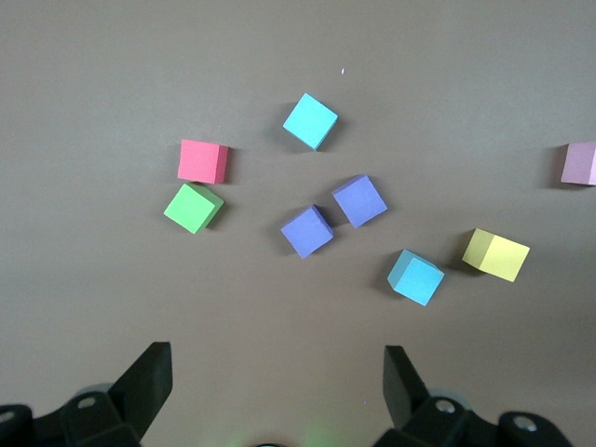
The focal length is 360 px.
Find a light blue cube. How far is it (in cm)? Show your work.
Position in the image: (311, 120)
Endpoints: (298, 138), (322, 104)
Size in pixels = √((322 − 298)² + (138 − 104)²) = 42 px
True size ≈ 6.0 cm
Distance = focal length × true size ÷ size in pixels = 360 × 6.0 ÷ 42 = 51.4 cm
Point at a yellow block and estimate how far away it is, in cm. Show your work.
Position in the image: (495, 255)
Endpoints: (488, 272), (502, 238)
Size in pixels = √((502 − 488)² + (272 − 238)²) = 37 px
True size ≈ 5.7 cm
Distance = focal length × true size ÷ size in pixels = 360 × 5.7 ÷ 37 = 55.5 cm
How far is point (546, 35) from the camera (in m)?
0.559
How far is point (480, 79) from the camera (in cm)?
57.4
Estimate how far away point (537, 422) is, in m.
0.095
